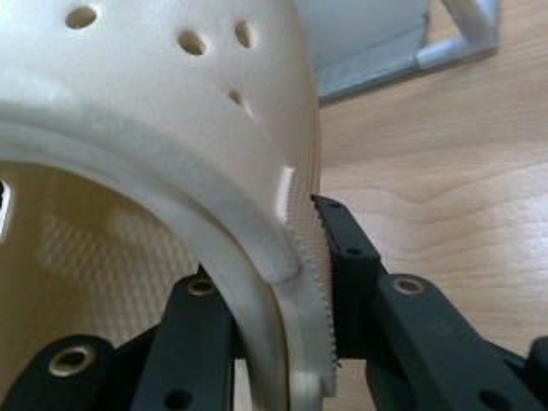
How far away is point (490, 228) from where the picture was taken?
0.17 metres

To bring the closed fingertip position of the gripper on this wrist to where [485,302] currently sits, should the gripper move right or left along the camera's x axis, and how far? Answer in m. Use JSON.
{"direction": "right", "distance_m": 0.085}

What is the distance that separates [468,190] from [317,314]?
139 millimetres

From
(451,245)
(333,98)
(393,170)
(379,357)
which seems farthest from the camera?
(333,98)

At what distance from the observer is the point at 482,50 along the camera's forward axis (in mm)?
192

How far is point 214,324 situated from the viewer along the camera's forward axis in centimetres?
6.3

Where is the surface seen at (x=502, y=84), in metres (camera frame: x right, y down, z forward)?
(0.107, -0.057, 0.181)

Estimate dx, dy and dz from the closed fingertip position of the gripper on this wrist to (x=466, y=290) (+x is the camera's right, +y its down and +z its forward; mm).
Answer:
(81, 30, 52)

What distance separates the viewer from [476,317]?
0.16 metres

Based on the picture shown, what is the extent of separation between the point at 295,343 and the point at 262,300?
1.0cm

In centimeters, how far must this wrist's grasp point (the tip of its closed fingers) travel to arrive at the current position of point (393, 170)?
11.6

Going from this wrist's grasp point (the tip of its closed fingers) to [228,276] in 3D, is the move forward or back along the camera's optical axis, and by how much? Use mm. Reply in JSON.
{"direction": "back", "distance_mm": 47}

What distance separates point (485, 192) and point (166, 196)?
0.16 meters

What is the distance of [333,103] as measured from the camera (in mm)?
254

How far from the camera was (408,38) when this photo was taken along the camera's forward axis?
22.5cm

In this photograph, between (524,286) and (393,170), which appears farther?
(393,170)

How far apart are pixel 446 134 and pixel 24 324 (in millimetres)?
202

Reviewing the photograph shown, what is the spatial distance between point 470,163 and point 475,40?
61mm

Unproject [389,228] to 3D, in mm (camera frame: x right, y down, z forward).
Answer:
(60, 12, 199)

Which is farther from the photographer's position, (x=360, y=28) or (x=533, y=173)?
(x=360, y=28)

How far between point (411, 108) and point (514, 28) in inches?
2.21

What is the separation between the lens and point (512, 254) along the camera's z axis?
15.7 centimetres

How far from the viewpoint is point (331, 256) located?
81 millimetres

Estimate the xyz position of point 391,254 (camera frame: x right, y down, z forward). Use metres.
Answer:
(0.059, 0.025, 0.193)

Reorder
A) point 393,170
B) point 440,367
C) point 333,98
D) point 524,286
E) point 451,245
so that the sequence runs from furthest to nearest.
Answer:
point 333,98 > point 393,170 > point 451,245 > point 524,286 > point 440,367

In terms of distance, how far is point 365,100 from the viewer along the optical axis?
0.23 metres

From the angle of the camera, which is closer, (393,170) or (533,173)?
(533,173)
